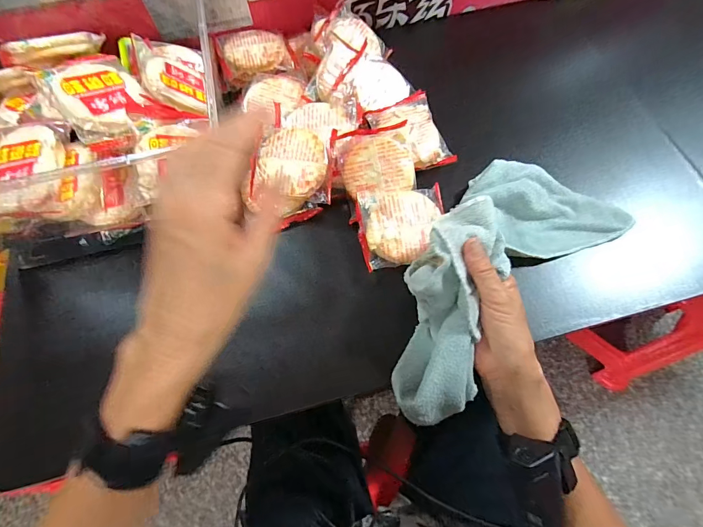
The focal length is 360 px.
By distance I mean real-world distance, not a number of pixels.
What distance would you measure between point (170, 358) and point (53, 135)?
0.302 m

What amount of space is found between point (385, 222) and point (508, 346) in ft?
0.550

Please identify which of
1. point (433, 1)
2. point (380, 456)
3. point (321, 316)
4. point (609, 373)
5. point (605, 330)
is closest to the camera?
point (321, 316)

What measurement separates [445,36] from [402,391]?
1.882 feet

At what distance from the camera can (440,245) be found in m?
0.308

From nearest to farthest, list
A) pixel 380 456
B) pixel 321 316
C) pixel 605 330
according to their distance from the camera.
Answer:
pixel 321 316 → pixel 380 456 → pixel 605 330

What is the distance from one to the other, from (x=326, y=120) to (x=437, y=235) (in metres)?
0.210

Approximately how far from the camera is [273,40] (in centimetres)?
50.1

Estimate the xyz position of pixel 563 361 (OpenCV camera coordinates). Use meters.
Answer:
(0.622, 0.286, 1.070)

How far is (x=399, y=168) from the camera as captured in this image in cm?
41.0

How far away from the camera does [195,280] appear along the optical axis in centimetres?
19.8

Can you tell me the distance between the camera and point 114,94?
1.198ft

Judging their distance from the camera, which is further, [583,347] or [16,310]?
[583,347]

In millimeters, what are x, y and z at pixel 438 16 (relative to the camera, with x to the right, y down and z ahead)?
(137, -390, 576)

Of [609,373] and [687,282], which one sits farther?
[609,373]

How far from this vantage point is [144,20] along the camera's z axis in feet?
1.639

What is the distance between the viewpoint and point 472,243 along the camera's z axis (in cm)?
30.8

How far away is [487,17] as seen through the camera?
59.3 cm

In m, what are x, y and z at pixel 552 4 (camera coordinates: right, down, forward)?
(0.328, -0.421, 0.593)

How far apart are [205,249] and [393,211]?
23.3 cm

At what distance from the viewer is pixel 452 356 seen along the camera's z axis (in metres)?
0.306

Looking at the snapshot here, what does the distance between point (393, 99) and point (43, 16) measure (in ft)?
1.493

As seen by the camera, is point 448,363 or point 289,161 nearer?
point 448,363
